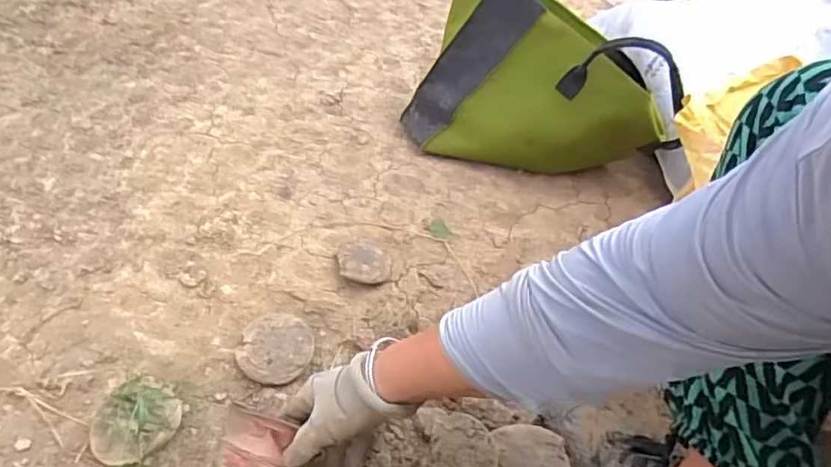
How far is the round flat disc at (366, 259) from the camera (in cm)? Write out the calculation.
Edge pixels: (336, 262), (391, 262)
Physical size ~ 7.4 cm
Apparent size = 391 - 336 = 55 px
Focal length ~ 580 px
Depth = focal length * physical size / apparent size = 580 * 7.4 / 55 = 78.0 cm
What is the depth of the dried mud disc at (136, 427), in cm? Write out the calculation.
Edge pixels: (91, 421), (182, 421)
Physical size ~ 8.8 cm
Apparent size = 182 - 91 = 91 px
Depth = focal length * physical size / apparent size = 580 * 8.8 / 91 = 56.1 cm
